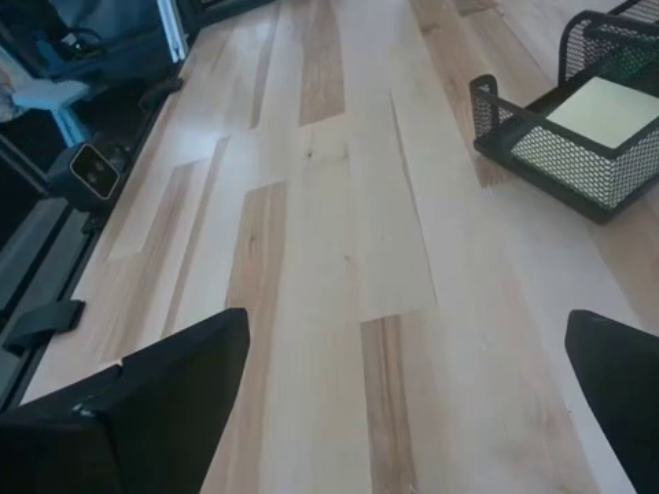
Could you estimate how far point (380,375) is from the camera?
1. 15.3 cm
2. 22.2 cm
2
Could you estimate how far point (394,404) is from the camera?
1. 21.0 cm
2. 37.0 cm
1
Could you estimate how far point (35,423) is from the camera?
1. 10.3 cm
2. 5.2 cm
2
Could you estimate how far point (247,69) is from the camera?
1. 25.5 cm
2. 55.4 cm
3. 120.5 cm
2
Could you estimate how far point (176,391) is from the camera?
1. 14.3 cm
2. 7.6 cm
2
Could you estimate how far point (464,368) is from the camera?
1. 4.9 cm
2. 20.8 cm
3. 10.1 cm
2
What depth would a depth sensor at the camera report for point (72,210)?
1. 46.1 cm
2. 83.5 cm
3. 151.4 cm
1
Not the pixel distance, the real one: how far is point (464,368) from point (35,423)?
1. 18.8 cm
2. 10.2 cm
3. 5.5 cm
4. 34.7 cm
1
